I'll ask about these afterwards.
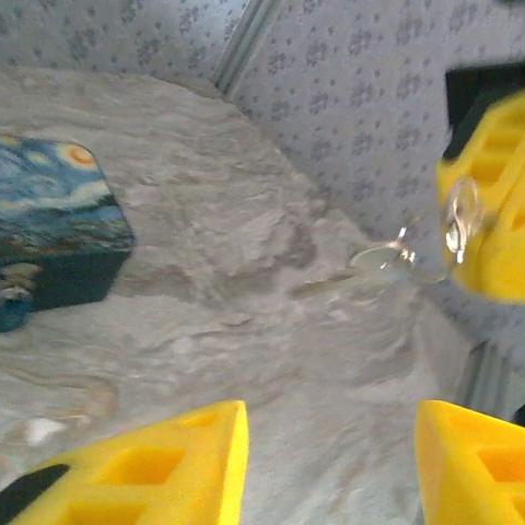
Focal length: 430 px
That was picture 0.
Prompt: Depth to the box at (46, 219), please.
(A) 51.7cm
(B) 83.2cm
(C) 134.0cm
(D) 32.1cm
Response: D

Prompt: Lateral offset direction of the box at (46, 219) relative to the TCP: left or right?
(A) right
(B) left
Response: B

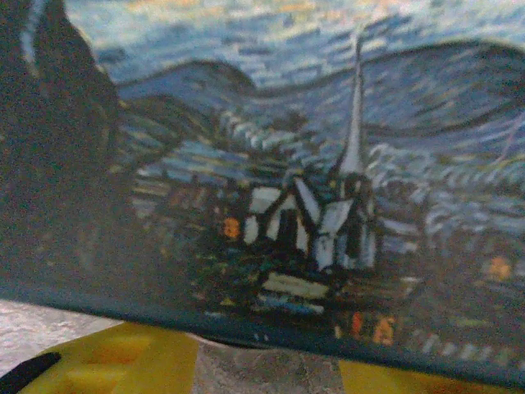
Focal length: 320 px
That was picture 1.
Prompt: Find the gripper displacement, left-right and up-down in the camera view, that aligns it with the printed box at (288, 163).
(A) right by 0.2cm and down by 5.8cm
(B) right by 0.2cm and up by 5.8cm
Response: B

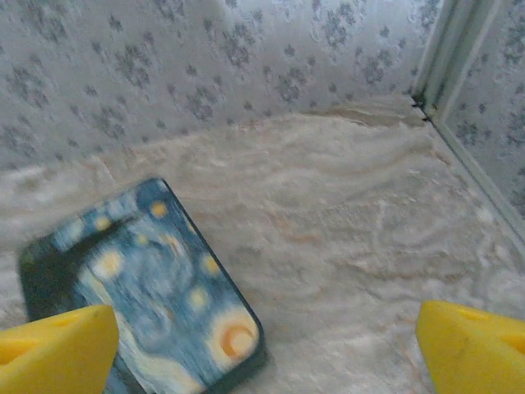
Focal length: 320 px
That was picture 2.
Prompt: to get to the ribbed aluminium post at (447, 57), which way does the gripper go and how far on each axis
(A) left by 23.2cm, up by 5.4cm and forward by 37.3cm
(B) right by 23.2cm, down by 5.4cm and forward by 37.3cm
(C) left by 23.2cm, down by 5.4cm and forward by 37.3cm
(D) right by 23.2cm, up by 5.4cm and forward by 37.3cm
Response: D

